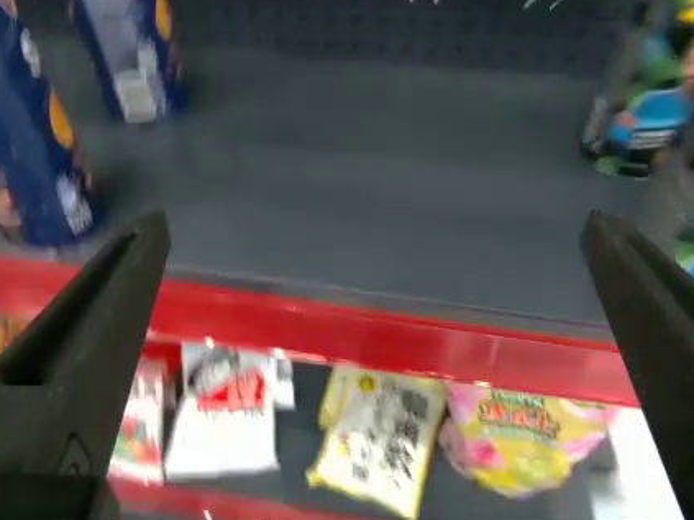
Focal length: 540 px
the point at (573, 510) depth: 65.5 centimetres
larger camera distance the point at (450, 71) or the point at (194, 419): the point at (194, 419)
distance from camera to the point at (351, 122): 43.4 centimetres
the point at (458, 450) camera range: 64.7 centimetres
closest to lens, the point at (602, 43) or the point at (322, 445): the point at (602, 43)
